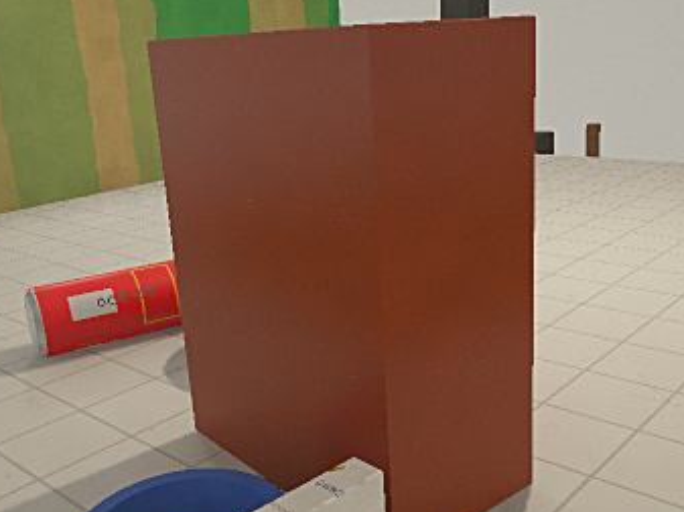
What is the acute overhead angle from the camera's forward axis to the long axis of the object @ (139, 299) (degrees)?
61 deg

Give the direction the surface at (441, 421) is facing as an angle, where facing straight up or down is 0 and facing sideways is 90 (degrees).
90 deg

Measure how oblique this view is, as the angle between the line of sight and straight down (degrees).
74 deg

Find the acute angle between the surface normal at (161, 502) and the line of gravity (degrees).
90 deg

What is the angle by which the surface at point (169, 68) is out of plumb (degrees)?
0 deg

